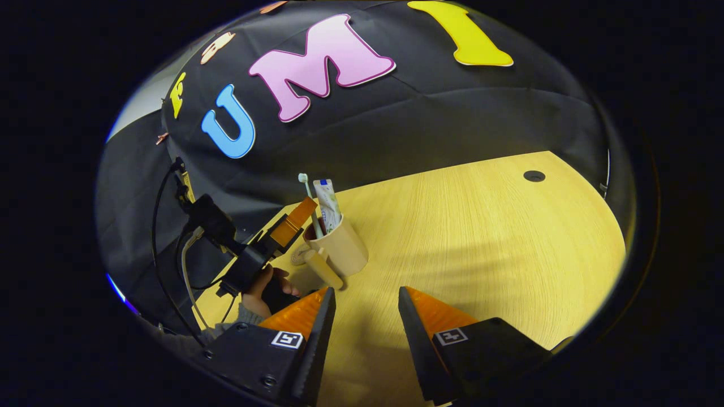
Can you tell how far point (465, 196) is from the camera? 333 millimetres
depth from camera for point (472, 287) 173 millimetres
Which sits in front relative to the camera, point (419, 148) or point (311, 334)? point (311, 334)
